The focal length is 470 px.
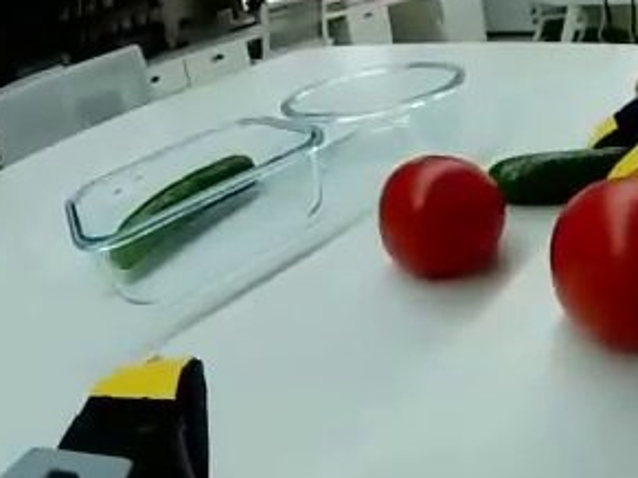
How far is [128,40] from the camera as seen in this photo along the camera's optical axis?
11.515 feet

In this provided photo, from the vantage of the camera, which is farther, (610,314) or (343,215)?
(343,215)

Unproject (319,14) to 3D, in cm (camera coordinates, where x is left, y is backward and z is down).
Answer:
(4.7, -264.5, -136.8)

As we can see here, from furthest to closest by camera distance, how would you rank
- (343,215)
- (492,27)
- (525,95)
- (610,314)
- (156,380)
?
(492,27) > (525,95) > (343,215) > (610,314) > (156,380)

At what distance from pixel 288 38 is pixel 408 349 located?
107.52 inches

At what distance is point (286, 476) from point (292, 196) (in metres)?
0.257

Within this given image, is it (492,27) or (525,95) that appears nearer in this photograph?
(525,95)

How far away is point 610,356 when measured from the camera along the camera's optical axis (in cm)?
16.4

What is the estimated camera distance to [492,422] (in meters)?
0.163

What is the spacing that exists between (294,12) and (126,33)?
1832 millimetres

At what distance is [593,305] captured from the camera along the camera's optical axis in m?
0.151

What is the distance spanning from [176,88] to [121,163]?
191.0cm

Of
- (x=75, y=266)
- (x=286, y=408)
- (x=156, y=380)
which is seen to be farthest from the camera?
(x=75, y=266)

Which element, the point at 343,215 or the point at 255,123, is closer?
the point at 343,215

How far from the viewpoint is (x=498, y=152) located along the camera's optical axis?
1.192ft

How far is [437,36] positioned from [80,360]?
418.5cm

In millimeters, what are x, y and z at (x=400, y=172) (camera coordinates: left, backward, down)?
(-43, -243, -36)

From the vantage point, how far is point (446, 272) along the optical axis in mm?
237

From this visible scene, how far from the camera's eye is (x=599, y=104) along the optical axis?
1.298 ft

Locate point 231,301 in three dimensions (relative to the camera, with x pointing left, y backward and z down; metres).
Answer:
(0.055, -0.284, 0.039)

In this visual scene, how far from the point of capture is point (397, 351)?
0.212 metres

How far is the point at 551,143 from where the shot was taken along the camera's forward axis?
1.154 feet

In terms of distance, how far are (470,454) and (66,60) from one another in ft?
12.513
